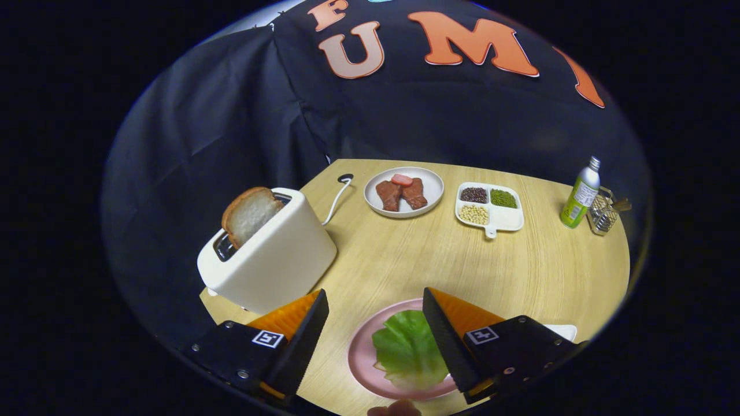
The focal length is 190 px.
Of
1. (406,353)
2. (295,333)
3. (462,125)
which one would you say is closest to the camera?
(295,333)

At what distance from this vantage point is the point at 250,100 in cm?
64.1

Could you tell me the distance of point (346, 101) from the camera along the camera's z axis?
2.293 feet

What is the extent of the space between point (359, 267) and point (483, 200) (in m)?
0.32

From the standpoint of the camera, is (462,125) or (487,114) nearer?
(487,114)

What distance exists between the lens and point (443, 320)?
0.09m

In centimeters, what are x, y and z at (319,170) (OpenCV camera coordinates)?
(-30.6, -28.1, 97.7)

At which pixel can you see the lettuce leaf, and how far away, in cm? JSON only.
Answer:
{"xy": [407, 349], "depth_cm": 18.3}

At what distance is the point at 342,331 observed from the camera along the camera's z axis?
240 millimetres

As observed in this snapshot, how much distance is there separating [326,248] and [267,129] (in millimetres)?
867

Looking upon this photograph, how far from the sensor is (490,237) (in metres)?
0.29

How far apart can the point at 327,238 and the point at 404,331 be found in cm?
21.7

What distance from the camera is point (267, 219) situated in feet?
0.74

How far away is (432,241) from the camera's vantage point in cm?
34.6

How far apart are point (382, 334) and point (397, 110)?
0.76 metres

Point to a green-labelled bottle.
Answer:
(579, 196)

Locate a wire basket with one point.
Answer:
(604, 212)

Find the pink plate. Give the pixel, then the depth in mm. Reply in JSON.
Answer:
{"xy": [361, 352], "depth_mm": 192}

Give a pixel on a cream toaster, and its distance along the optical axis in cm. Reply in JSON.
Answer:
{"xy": [272, 254], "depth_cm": 22.3}

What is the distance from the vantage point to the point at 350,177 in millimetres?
615

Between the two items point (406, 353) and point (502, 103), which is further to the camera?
point (502, 103)

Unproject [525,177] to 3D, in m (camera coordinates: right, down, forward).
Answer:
(0.461, -0.136, 0.440)

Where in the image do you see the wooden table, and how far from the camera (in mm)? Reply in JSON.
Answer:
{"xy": [520, 272], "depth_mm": 241}
